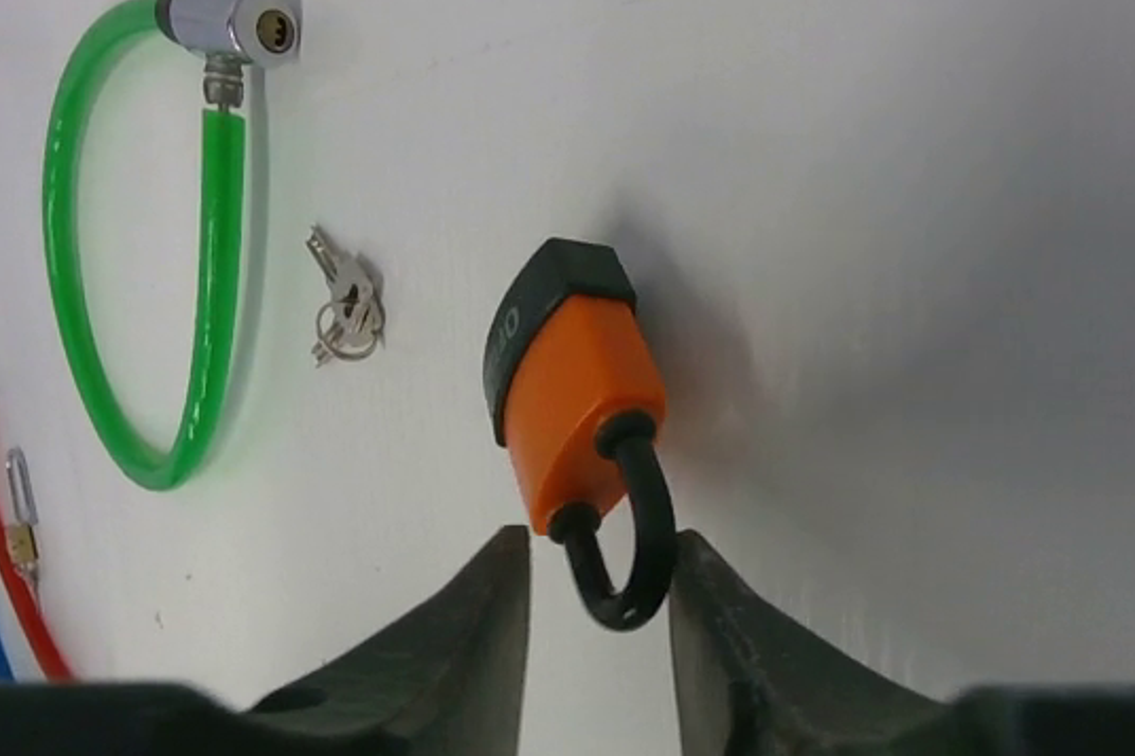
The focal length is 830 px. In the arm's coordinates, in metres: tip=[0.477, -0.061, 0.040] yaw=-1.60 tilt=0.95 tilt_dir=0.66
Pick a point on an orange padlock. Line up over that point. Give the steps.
Orange padlock: at (577, 397)
Spot straight below the gripper: (600, 547)
Offset right in the image ≈ -0.002 m
Offset up in the image ≈ 0.028 m
Image right, in the arm's axes = (cos(yaw), sin(yaw)) = (cos(-1.60), sin(-1.60)) = (-0.029, -1.000)
Image up, in the arm's axes = (-sin(yaw), cos(yaw)) = (1.000, -0.029)
Move = offset right * image right + offset up * image up = -0.002 * (-0.029, -1.000) + 0.028 * (1.000, -0.029) = (0.028, 0.001) m
New position = tip + move = (0.477, -0.061) + (0.028, 0.001) = (0.505, -0.060) m
Distance to move = sqrt(0.028^2 + 0.001^2) = 0.028 m
Lined up before the move (within 0.02 m)? 0.028 >= 0.02, so no
